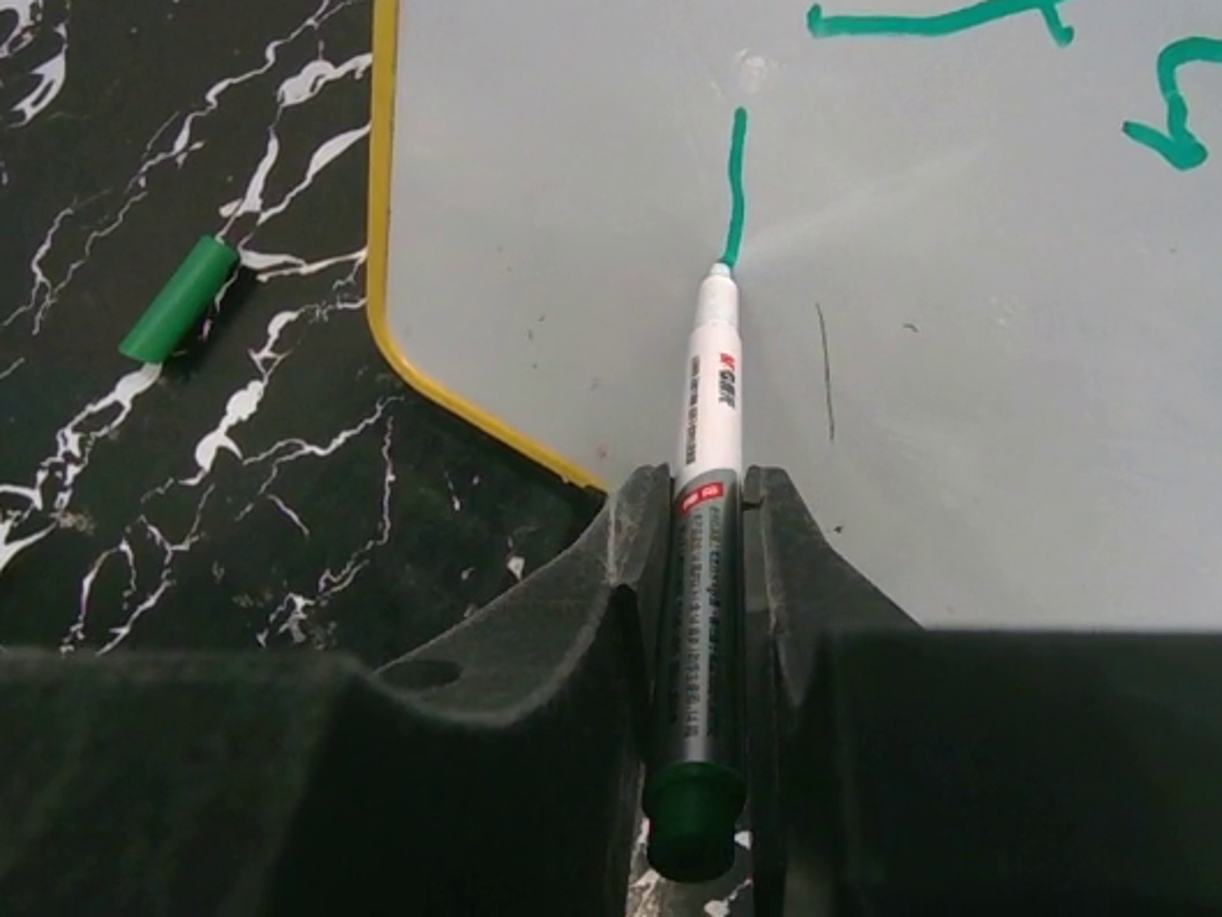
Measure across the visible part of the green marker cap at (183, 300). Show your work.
Real size ≈ 4.1 cm
Endpoints: (138, 359), (225, 246)
Size in pixels = √((225 − 138)² + (359 − 246)²) = 143 px
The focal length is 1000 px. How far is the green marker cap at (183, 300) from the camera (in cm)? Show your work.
Depth = focal length × real size ÷ size in pixels = 1000 × 4.1 ÷ 143 = 28.7 cm
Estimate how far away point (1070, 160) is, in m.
0.161
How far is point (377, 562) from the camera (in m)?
0.280
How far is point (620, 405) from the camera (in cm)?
24.0
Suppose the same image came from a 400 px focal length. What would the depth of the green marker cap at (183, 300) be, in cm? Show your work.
Depth = focal length × real size ÷ size in pixels = 400 × 4.1 ÷ 143 = 11.5 cm
